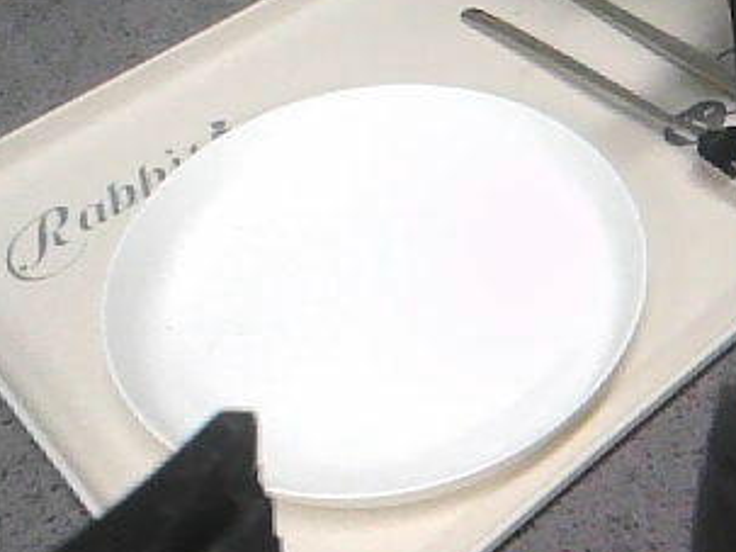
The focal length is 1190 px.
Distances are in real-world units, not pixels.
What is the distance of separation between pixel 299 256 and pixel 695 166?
15.1 cm

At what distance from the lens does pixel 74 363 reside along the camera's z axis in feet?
1.376

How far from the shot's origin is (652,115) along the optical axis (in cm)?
45.7

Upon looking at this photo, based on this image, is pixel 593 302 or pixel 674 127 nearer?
pixel 593 302

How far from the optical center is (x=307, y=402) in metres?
0.389

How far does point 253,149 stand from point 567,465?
7.02 inches

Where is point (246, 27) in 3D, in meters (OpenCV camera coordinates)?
(-0.053, -0.109, 0.526)

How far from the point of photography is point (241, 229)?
0.444 metres

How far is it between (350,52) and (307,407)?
188 mm

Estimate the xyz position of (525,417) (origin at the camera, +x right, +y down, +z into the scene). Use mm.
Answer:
(49, 44, 368)

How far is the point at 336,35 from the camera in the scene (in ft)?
1.718

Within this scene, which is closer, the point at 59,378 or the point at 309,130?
the point at 59,378

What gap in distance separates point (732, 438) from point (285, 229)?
13.33 inches

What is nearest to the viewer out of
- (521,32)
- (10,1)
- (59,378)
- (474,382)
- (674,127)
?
(474,382)

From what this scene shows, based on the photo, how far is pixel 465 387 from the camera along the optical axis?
1.256 ft

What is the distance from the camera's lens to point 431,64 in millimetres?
500

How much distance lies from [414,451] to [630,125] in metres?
0.168

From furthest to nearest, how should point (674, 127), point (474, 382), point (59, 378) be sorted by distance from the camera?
point (674, 127), point (59, 378), point (474, 382)

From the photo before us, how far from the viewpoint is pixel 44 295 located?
1.451 ft

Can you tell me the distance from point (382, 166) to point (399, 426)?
0.118m

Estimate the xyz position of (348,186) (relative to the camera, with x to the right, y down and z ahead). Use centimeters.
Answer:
(-0.7, -3.4, 45.2)

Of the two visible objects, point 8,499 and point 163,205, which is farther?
point 163,205

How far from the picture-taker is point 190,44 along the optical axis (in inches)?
20.34
